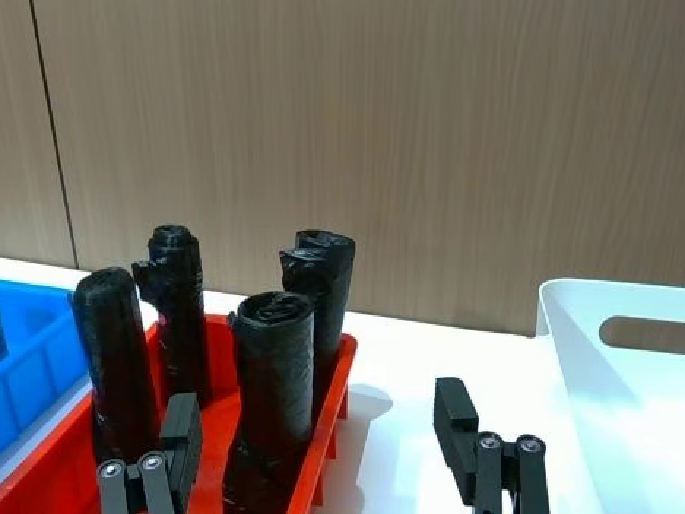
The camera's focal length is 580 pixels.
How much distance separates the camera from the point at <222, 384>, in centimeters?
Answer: 52.8 centimeters
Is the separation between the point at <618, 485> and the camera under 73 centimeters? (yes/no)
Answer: Yes
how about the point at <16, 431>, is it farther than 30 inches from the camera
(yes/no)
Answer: No
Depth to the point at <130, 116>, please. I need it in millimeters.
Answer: 634 millimeters
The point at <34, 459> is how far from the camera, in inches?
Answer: 13.7 inches
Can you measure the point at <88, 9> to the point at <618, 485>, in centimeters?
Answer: 66.8 centimeters
